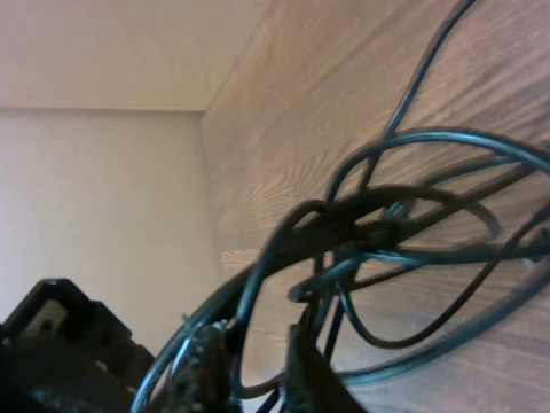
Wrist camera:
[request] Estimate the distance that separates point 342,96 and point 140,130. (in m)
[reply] 0.697 meters.
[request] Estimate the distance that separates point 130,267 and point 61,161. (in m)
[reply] 0.310 meters.
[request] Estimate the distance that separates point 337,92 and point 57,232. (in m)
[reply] 0.756 meters.
